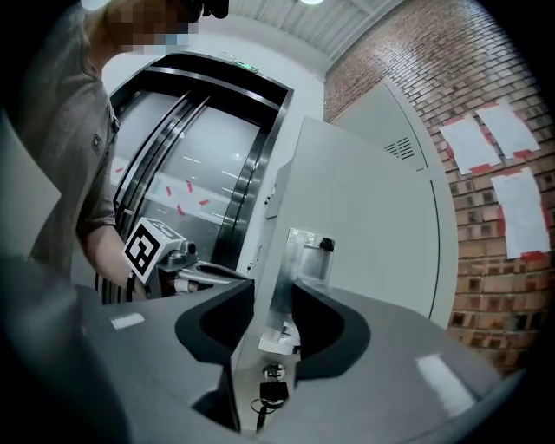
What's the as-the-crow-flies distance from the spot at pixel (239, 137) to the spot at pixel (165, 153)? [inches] 29.5 inches
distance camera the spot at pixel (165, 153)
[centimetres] 87.9 centimetres
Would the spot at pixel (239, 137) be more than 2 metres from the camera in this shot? Nope
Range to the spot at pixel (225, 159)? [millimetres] 1136 millimetres
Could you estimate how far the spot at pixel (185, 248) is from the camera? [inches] 7.1 inches
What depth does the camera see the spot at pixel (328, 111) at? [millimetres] 1499 millimetres
